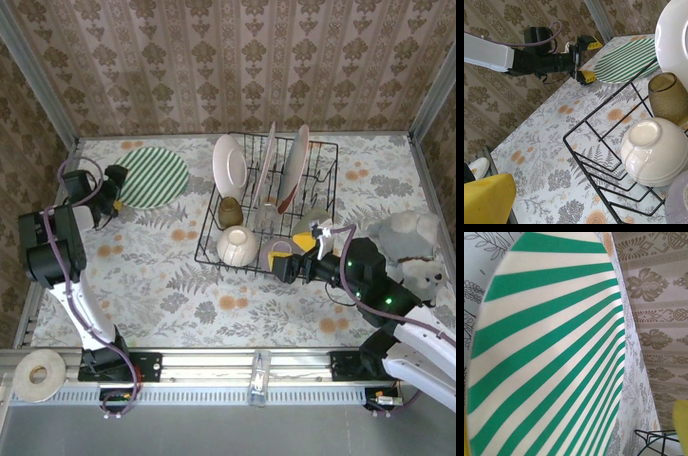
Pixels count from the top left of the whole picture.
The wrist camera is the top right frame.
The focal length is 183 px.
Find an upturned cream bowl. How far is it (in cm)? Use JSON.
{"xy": [656, 151], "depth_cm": 25.1}
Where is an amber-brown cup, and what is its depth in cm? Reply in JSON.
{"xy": [670, 98], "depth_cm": 29.7}
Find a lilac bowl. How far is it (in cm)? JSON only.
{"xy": [681, 203], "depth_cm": 19.0}
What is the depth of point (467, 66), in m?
0.601
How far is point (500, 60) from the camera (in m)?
0.419
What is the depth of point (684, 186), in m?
0.200
